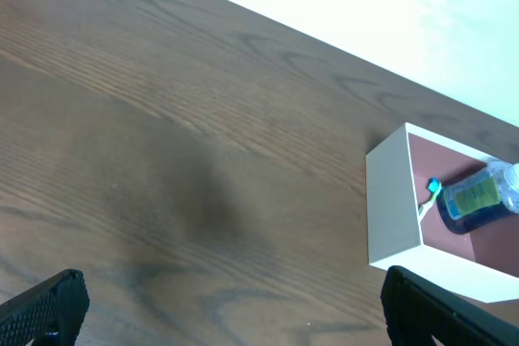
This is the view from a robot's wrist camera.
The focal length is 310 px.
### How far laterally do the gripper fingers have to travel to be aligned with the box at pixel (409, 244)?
21.3 cm right.

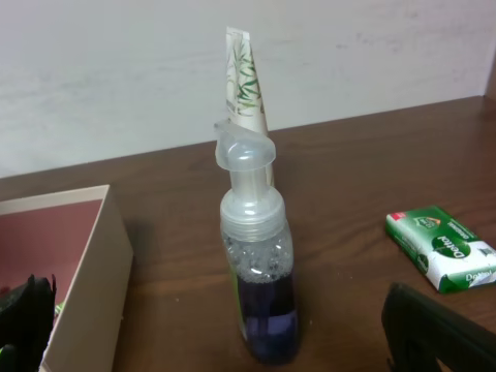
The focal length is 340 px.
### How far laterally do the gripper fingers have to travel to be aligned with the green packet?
19.7 cm right.

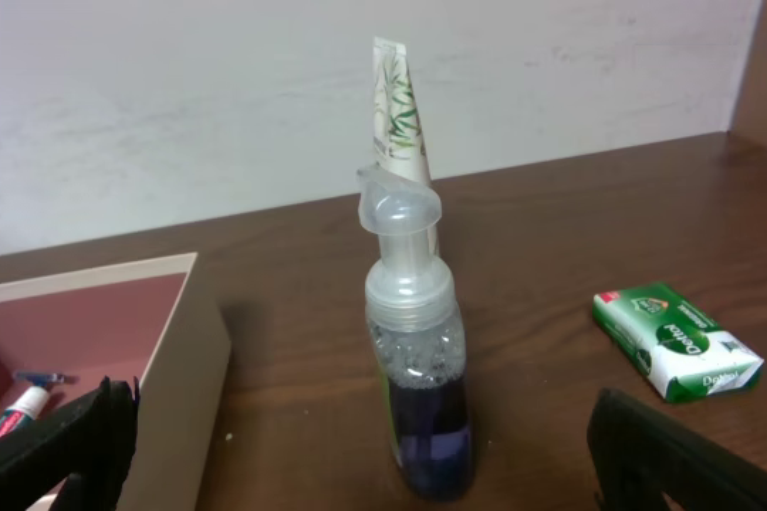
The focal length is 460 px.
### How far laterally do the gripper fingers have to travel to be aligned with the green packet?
19.8 cm right.

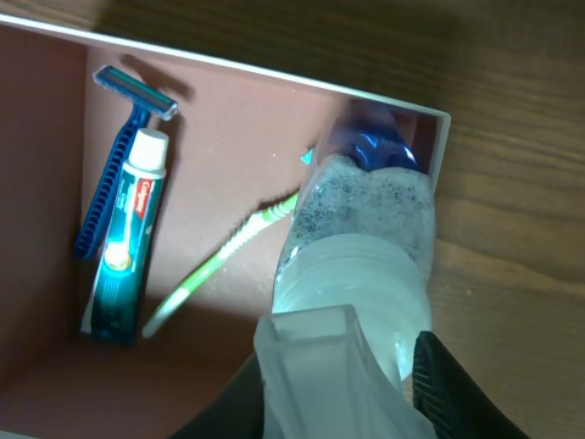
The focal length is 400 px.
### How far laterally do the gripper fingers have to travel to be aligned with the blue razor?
10.5 cm left.

